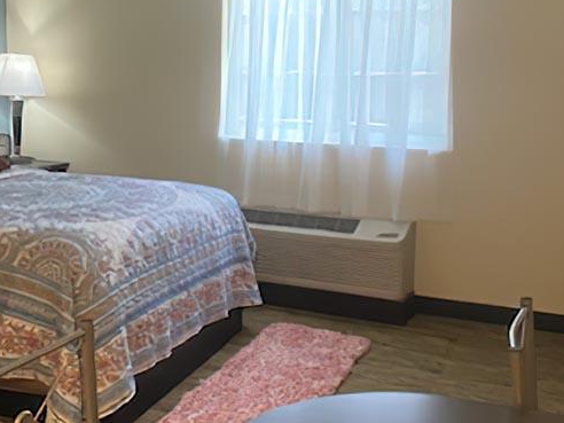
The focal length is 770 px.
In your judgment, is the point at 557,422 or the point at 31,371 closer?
the point at 557,422

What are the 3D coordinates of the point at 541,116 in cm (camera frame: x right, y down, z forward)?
(137, -51, 418)

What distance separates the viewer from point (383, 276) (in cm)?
429

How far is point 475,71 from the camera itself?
427 cm

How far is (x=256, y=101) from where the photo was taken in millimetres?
4696

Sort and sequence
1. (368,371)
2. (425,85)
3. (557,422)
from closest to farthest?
(557,422) → (368,371) → (425,85)

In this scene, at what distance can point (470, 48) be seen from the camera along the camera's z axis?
4.25 meters

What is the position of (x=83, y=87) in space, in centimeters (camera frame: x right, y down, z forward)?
(-139, -86, 520)

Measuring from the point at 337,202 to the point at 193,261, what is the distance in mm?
1444

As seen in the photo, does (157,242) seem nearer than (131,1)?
Yes

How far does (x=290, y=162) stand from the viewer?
15.5 ft

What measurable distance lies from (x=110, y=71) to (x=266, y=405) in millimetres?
2812

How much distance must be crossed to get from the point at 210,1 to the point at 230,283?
6.36ft

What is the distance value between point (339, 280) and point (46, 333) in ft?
6.66

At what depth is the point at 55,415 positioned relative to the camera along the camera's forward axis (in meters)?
2.70

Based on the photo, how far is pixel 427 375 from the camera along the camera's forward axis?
12.1 ft

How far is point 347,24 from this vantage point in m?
4.41

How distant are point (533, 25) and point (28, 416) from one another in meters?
3.43

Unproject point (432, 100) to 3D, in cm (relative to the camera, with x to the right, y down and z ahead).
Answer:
(84, -63, 435)

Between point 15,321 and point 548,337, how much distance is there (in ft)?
9.28

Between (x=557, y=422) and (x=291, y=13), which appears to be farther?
(x=291, y=13)

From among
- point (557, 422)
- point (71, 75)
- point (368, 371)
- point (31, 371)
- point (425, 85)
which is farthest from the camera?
point (71, 75)

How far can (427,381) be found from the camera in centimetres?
361
